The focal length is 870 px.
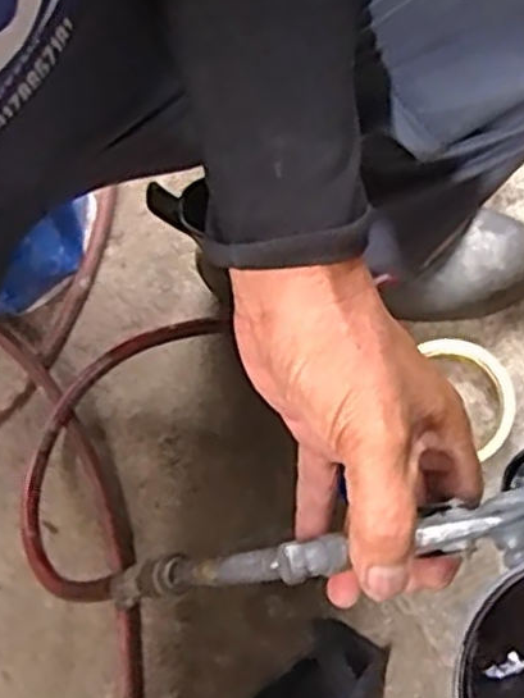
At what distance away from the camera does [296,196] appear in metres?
0.32

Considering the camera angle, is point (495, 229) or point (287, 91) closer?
point (287, 91)

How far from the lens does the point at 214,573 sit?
0.43 m

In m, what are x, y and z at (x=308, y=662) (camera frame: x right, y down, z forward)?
(0.033, 0.219, 0.620)

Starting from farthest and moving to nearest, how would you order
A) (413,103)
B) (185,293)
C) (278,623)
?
(185,293), (278,623), (413,103)

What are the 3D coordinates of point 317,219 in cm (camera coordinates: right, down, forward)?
(2.0, -4.8, 31.8)

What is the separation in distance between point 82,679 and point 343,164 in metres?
0.49

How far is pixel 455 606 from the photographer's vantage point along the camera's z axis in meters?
0.62

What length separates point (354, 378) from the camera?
310 mm

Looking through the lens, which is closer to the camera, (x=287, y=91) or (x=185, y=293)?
(x=287, y=91)

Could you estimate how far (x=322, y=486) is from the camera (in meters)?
0.39

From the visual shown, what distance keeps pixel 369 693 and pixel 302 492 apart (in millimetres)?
295

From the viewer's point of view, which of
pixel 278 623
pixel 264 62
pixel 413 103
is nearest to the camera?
pixel 264 62

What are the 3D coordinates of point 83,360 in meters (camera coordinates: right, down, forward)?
(-0.146, 0.009, 0.723)

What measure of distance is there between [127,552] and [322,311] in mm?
413

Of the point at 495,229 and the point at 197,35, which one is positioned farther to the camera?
the point at 495,229

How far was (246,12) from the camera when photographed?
300 millimetres

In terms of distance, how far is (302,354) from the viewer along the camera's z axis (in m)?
0.32

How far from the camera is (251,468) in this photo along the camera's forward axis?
67.3 centimetres

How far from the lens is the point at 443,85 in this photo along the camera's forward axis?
1.098 feet

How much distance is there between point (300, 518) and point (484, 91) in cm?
20.2

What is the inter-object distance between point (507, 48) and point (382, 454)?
15.7cm

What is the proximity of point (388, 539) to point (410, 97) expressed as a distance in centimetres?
17.5
